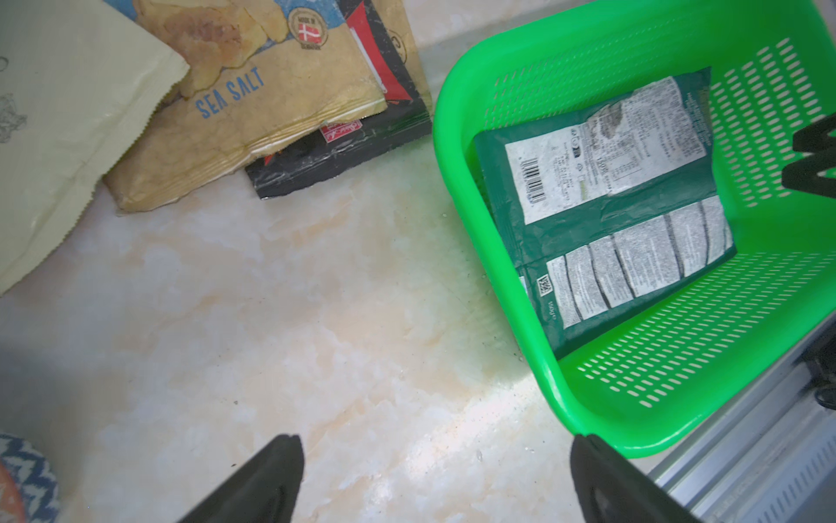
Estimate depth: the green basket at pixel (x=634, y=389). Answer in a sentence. The distance between the lens and the green basket is 21.5cm.
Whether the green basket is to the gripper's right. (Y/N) Y
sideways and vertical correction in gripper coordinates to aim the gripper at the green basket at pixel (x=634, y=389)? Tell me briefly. Move the gripper 15.1cm right and 7.8cm down.
